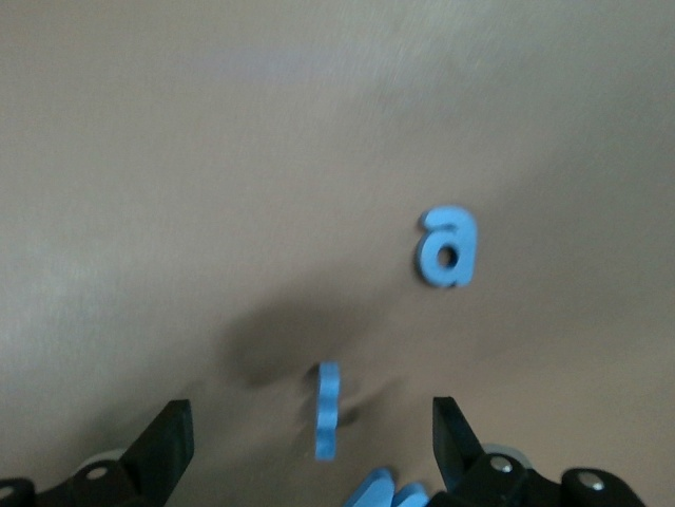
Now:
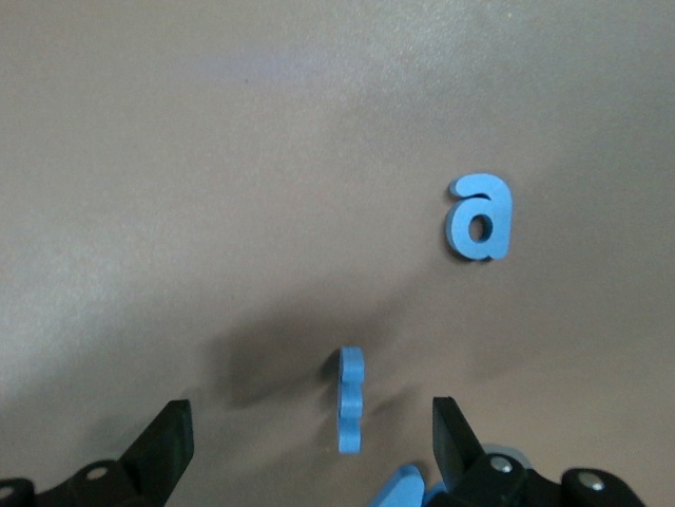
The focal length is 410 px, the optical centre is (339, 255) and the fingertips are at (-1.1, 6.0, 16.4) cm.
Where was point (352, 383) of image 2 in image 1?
[328, 398]
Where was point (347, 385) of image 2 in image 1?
[324, 399]
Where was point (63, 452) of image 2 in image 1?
[65, 443]
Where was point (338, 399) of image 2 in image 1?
[316, 411]
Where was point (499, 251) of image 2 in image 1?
[464, 278]
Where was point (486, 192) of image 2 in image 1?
[454, 223]
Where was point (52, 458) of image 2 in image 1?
[53, 450]
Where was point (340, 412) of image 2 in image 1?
[317, 423]
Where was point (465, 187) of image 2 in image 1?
[435, 218]
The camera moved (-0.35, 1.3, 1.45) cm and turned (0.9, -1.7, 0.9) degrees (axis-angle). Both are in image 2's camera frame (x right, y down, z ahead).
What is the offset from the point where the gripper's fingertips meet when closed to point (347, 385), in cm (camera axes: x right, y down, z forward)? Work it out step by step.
In image 1: (324, 399)
Lens distortion: small
With the camera's turn undone = (324, 399) rotated by (-0.9, 1.7, -0.9) degrees = (338, 406)
Parallax in y = 406 - 385 = 21 px
Pixels from centre = 406 - 255 = 151 px
Depth = (focal length * move down - pixels from centre * move ahead) / parallax = (410 * 1.3 - 151 * 1.45) / 21 = (533 - 218.95) / 21 = 314.05 / 21 = 15.0 cm
Right of the camera = (x - centre x) * depth / focal length = (347 - 339) * 15.0 / 410 = 0.3 cm
Down from the camera = (y - centre y) * depth / focal length = (385 - 255) * 15.0 / 410 = 4.8 cm
Offset = (right, down, depth) - fingertips = (0.3, 4.8, 15.0) - (-1.1, 6.0, 16.4) = (1.4, -1.2, -1.4) cm
Between the fingers? maybe
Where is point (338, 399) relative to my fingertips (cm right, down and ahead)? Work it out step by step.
In image 1: (316, 411)
Lens distortion: small
With the camera's turn undone = (316, 411) rotated by (-0.9, 1.7, -0.9) degrees = (331, 418)
Parallax in y = 418 - 399 = 19 px
Pixels from centre = 418 - 255 = 163 px
Depth = (focal length * move down - pixels from centre * move ahead) / parallax = (410 * 1.3 - 163 * 1.45) / 19 = (533 - 236.35) / 19 = 296.65 / 19 = 15.6 cm
Right of the camera = (x - centre x) * depth / focal length = (338 - 339) * 15.6 / 410 = 0.0 cm
Down from the camera = (y - centre y) * depth / focal length = (399 - 255) * 15.6 / 410 = 5.5 cm
Offset = (right, down, depth) - fingertips = (0.0, 5.5, 15.6) - (-1.1, 6.0, 16.4) = (1.1, -0.5, -0.8) cm
Between the fingers? yes
